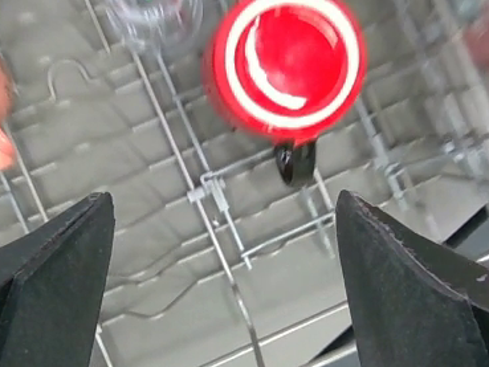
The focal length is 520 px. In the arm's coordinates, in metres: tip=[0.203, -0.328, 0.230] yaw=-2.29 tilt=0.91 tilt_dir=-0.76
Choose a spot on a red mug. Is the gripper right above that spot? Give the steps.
Red mug: at (286, 61)
Spot straight below the gripper: (212, 178)
Error right in the image ≈ 0.038 m
Error up in the image ≈ 0.065 m
Image right, in the arm's axes = (cos(yaw), sin(yaw)) = (cos(-2.29), sin(-2.29)) = (-0.659, -0.752)
Image up, in the arm's axes = (-sin(yaw), cos(yaw)) = (0.752, -0.659)
Move = error right × image right + error up × image up = 0.038 × (-0.659, -0.752) + 0.065 × (0.752, -0.659) = (0.024, -0.071) m
New position = tip + move = (0.203, -0.328) + (0.024, -0.071) = (0.227, -0.399) m
Length of the move = √(0.024² + (-0.071)²) = 0.075 m
Lined up (within 0.02 m)? 0.075 ≥ 0.02, so no
